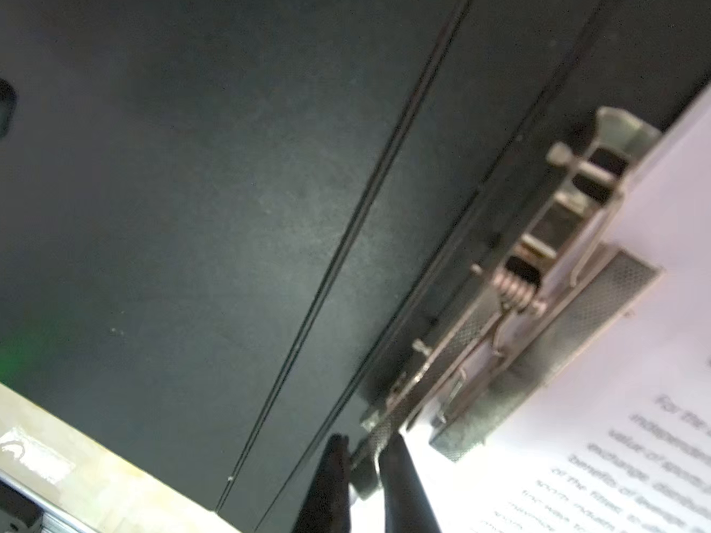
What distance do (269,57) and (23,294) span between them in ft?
0.429

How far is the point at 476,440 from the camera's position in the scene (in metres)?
0.097

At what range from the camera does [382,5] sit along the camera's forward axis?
6.0 centimetres

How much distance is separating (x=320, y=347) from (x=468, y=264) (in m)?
0.048

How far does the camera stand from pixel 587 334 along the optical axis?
7.3 cm

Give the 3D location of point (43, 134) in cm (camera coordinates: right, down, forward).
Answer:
(-8.2, -3.3, 9.6)

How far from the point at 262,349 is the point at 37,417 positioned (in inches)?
6.03

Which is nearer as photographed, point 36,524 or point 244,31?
point 244,31

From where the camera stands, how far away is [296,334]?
104 millimetres

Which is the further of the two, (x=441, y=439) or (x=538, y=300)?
(x=441, y=439)

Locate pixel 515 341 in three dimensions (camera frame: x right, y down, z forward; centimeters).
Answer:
(3.5, 1.5, 8.0)

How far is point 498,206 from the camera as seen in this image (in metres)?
0.071

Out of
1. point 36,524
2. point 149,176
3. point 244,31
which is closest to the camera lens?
point 244,31

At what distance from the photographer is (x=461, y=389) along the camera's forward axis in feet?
0.301

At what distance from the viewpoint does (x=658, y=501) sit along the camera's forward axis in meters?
0.090

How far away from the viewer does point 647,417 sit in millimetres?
80

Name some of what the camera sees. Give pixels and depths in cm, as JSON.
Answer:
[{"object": "metal clip", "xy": [549, 287], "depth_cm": 7.2}]

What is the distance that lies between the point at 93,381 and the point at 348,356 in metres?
0.114
